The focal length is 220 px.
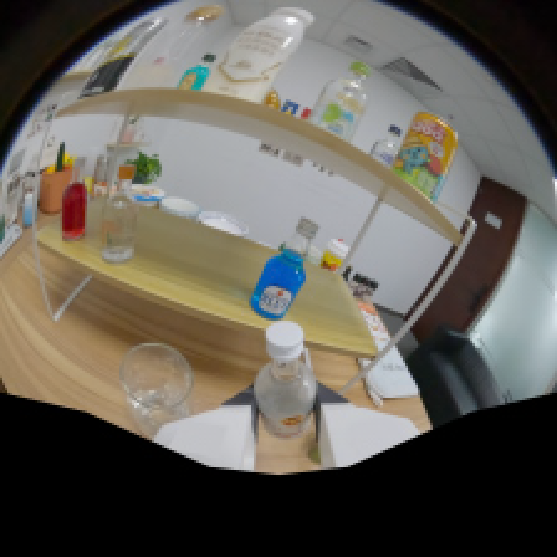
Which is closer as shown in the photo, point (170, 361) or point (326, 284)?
point (170, 361)

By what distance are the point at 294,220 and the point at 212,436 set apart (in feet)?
6.71

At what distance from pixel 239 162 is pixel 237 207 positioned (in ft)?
1.39

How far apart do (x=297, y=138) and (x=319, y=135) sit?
0.02m

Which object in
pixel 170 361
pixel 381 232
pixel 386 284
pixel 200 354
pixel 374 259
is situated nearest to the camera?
pixel 170 361

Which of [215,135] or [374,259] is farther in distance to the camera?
[374,259]

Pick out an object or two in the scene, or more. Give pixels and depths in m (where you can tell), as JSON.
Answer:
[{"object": "orange-yellow packet", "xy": [428, 152], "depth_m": 0.128}, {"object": "green-labelled bottle", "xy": [341, 103], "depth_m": 0.115}, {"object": "clear jar", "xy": [118, 225]}, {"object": "worktop", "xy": [75, 361]}, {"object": "large white bottle", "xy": [259, 53]}]

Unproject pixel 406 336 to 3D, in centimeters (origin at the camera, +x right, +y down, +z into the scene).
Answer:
(161.3, 71.9, 233.7)

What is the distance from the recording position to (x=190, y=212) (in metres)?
0.55

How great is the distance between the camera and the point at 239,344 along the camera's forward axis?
0.37 m

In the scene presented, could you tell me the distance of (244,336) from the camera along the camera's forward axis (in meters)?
0.39

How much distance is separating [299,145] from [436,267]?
3034 millimetres

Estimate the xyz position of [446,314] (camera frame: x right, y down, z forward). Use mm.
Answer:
(2075, 428, 2065)

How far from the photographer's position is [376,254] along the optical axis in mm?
2231

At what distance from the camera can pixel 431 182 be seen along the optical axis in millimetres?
140

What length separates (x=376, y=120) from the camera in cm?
146.6

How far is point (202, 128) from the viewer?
1.48 meters

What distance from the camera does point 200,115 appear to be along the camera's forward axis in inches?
6.07
